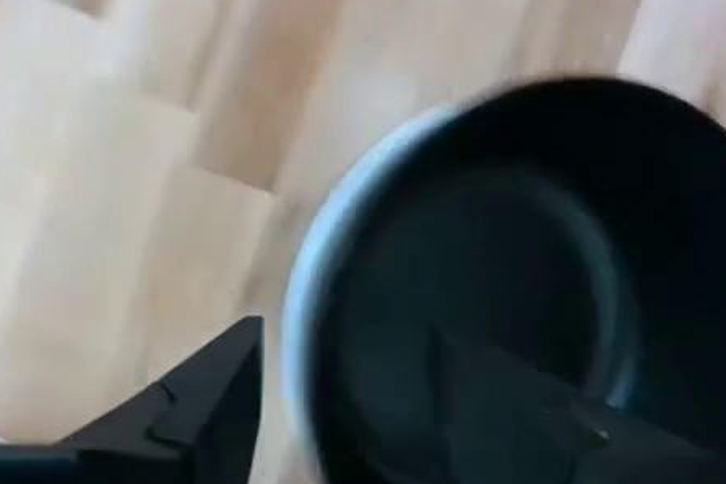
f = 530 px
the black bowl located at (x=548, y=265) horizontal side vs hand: right
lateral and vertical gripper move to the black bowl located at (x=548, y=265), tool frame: 3.7 in to the right, 1.1 in down
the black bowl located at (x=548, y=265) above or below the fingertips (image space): above
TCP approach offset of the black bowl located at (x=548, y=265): 4.6 in
